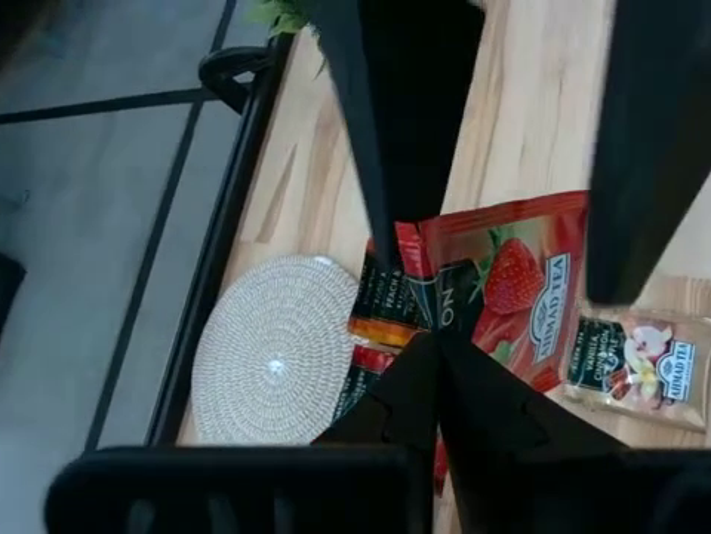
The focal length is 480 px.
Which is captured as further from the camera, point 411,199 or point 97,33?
point 97,33

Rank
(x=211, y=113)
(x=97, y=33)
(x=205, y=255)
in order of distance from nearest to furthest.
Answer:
(x=205, y=255) < (x=211, y=113) < (x=97, y=33)

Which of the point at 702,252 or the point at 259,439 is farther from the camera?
the point at 259,439

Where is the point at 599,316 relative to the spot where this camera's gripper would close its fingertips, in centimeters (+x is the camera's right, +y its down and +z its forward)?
(13.2, 1.1, 17.7)

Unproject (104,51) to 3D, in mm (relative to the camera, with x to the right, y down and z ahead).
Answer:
(-1346, -1161, 2698)

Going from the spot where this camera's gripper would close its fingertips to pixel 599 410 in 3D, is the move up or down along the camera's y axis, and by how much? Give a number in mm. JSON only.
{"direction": "down", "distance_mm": 66}

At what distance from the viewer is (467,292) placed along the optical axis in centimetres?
10.8

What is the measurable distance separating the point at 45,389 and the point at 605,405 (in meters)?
2.478

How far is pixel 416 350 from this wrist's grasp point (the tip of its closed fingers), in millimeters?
17

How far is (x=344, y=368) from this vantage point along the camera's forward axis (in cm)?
36.8

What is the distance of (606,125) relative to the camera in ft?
0.207

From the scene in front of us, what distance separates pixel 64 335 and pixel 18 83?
190.5 centimetres

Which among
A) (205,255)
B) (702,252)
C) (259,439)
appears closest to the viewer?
(702,252)

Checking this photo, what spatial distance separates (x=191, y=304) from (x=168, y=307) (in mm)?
1521

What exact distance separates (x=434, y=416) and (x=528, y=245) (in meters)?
0.060

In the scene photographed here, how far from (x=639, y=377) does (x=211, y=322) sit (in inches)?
13.98

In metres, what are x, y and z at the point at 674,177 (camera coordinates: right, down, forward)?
(0.044, -0.012, 0.063)

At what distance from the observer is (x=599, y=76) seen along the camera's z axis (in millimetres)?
332

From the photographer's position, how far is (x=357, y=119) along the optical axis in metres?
0.103

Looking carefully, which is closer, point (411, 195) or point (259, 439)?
point (411, 195)

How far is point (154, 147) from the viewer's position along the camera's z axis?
7.203 feet

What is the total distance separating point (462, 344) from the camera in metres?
0.095

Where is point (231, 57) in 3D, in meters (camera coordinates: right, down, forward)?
(-0.126, -0.215, 0.504)

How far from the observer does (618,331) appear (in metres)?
0.277

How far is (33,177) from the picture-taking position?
271.8cm

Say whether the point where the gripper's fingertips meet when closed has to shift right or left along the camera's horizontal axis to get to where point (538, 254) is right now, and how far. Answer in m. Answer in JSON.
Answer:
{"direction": "right", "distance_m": 0.027}

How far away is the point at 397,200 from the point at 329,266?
302mm
